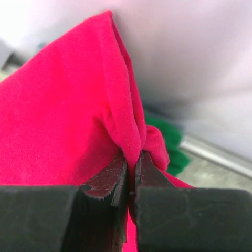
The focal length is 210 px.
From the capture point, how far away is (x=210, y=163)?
290mm

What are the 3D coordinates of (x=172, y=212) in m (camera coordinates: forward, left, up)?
(0.031, -0.007, -0.013)

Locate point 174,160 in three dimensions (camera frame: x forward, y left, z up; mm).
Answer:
(245, -58, -42)

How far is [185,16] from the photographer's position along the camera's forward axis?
0.111 meters

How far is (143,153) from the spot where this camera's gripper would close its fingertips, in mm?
24

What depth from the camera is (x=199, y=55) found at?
0.135 m

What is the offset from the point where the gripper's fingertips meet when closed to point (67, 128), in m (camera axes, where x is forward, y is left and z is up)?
(0.016, 0.052, 0.015)

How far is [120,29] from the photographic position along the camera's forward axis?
5.93 inches

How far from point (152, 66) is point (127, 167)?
10.3 centimetres

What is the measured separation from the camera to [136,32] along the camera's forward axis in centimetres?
14.4

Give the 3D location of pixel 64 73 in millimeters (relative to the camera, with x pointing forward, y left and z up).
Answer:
(165, 48, 41)

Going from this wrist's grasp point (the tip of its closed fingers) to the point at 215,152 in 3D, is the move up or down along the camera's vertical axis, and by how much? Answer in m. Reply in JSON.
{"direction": "down", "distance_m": 0.022}

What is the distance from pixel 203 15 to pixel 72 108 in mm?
112

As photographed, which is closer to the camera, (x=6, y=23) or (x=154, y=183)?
(x=154, y=183)

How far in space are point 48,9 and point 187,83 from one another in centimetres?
13.1

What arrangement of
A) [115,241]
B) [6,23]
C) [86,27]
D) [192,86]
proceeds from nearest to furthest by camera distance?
[115,241] < [86,27] < [192,86] < [6,23]

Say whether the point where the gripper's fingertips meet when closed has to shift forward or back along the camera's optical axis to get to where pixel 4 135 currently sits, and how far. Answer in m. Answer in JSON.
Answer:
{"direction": "forward", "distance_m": 0.026}

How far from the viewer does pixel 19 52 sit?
0.316 metres

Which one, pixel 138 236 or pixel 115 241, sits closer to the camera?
pixel 138 236

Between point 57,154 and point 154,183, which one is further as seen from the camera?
point 57,154

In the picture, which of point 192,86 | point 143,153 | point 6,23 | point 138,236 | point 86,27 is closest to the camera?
point 138,236

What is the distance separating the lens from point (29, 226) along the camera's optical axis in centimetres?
3.1

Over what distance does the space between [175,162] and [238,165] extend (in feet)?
0.381

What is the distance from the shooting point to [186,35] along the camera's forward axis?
4.87 inches

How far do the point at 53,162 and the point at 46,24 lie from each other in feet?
0.423

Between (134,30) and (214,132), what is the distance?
0.169 meters

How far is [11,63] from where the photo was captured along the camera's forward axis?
0.323m
